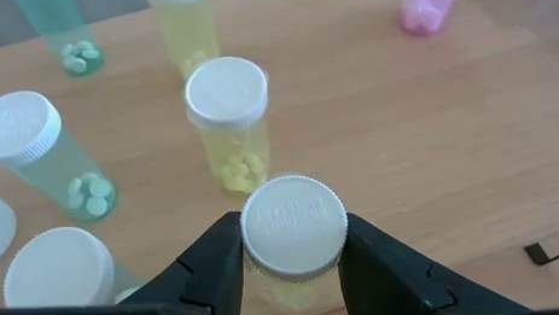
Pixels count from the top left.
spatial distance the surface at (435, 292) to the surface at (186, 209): 12.6 cm
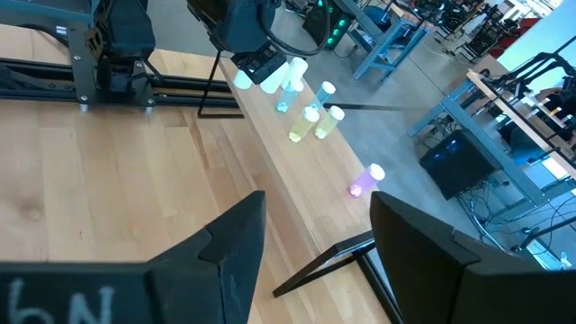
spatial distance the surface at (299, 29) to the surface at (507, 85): 245.2 cm
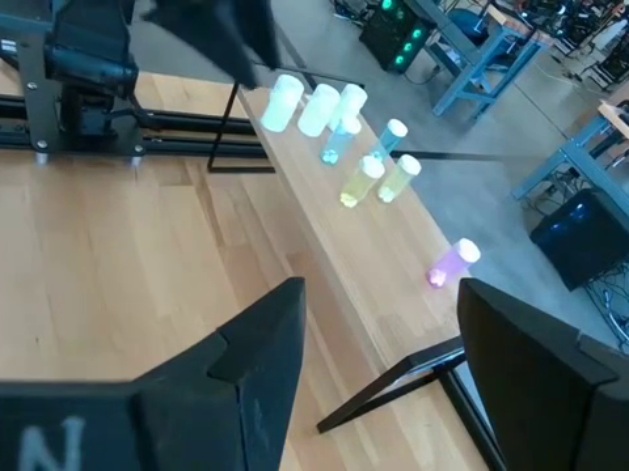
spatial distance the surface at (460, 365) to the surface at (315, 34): 340.6 cm
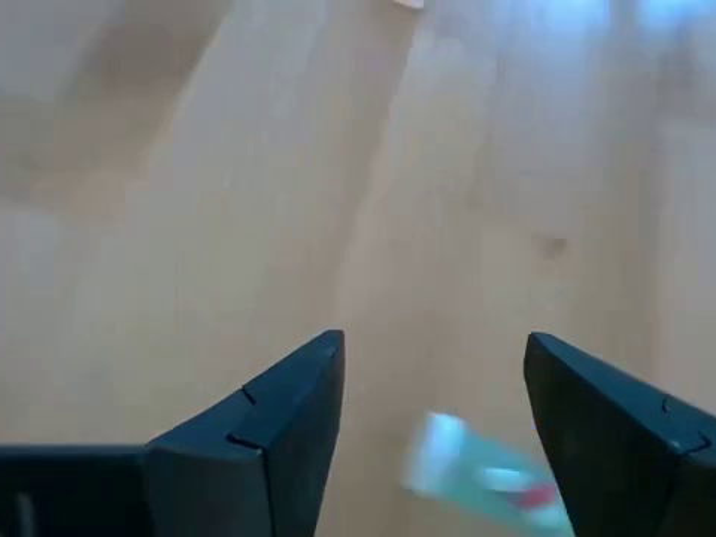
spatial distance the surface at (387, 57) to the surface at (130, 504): 24.4 cm
